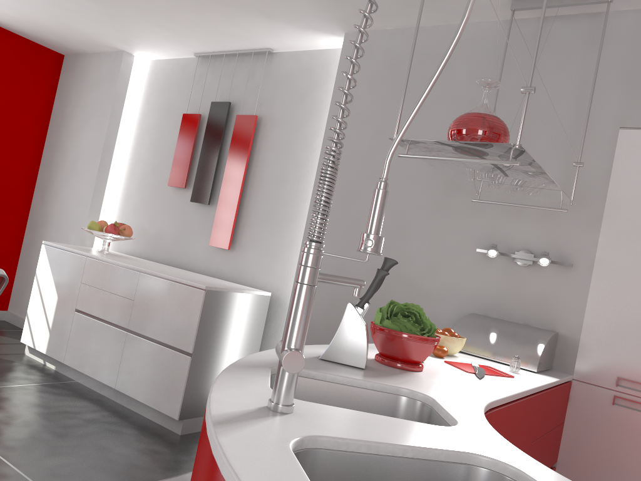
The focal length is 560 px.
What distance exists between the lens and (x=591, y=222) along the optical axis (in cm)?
256

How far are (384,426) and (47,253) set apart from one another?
3833 millimetres

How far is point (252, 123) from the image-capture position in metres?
4.05

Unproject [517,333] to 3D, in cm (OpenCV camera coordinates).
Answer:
(88, 41, 247)

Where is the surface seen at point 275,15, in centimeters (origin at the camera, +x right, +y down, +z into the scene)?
(-28, -140, 347)

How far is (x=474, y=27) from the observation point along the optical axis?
119 inches

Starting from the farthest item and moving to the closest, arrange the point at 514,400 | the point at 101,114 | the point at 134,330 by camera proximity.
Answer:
1. the point at 101,114
2. the point at 134,330
3. the point at 514,400

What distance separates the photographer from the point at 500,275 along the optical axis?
276 cm

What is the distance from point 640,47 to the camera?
2.55 meters

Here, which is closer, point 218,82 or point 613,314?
point 613,314

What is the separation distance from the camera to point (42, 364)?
407 centimetres

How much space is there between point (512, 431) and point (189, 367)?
2.00m

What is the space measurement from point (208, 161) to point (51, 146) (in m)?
1.99

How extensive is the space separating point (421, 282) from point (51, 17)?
3589 millimetres

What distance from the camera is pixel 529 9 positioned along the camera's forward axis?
2683 millimetres

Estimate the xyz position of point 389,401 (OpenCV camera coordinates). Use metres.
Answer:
(0.18, 0.42, 1.44)

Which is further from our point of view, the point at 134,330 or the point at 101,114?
the point at 101,114

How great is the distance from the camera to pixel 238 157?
408 centimetres

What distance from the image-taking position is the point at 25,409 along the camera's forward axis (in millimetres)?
3131

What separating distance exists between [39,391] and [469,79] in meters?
3.18

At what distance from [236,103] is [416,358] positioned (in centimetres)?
306

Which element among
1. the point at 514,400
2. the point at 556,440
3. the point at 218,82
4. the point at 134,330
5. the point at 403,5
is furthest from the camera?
the point at 218,82
